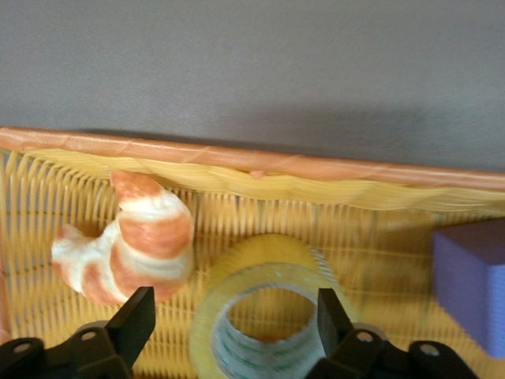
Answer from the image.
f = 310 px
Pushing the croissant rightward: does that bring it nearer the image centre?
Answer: yes
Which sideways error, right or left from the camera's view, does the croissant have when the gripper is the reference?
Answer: left
